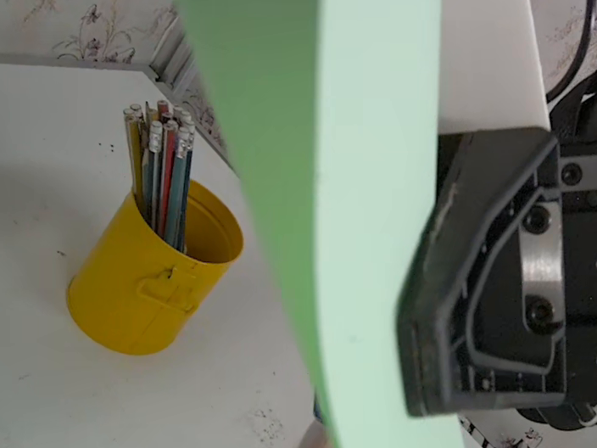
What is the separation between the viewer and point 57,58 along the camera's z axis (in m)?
0.81

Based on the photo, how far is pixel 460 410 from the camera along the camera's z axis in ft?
0.28

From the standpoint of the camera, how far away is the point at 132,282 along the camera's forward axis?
49.0 cm

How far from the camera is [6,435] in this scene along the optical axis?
1.416 ft

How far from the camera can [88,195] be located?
641mm

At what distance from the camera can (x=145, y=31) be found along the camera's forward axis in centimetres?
88.7

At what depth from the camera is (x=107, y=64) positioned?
0.87 meters

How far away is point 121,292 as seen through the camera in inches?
19.60

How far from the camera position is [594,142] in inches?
5.77
